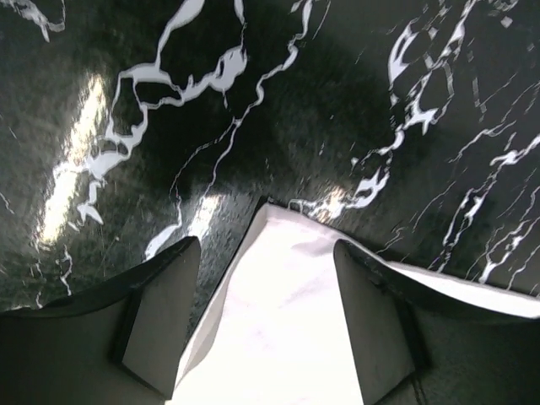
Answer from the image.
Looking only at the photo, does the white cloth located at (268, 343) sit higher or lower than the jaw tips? lower
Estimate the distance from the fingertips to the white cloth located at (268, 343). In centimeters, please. 10.9 cm
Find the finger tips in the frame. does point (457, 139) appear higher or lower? higher
